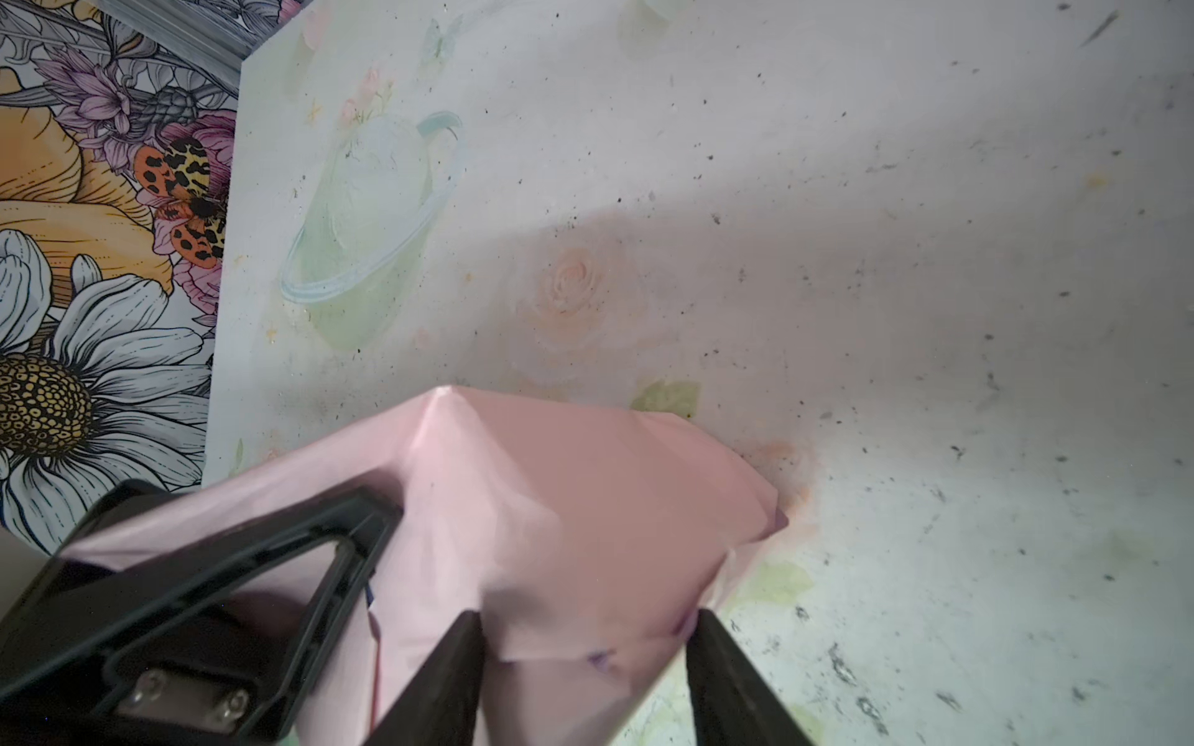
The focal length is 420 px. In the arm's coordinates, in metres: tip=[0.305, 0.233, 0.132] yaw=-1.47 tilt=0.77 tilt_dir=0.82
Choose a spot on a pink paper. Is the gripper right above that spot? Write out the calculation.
Pink paper: at (520, 537)
Going straight down, the gripper lands at: (581, 635)
Gap right in the picture ≈ -0.009 m
Gap up in the picture ≈ 0.021 m
Picture right, in the arm's axes = (cos(yaw), sin(yaw)) = (cos(-1.47), sin(-1.47)) = (0.101, -0.995)
Picture up, in the arm's axes = (-sin(yaw), cos(yaw)) = (0.995, 0.101)
Move = gap right × picture right + gap up × picture up = -0.009 × (0.101, -0.995) + 0.021 × (0.995, 0.101) = (0.020, 0.011) m
Goal = tip + move = (0.305, 0.233) + (0.020, 0.011) = (0.325, 0.244) m
Distance to move = √(0.020² + 0.011²) = 0.023 m
Lined up (within 0.02 m)? 0.023 ≥ 0.02, so no
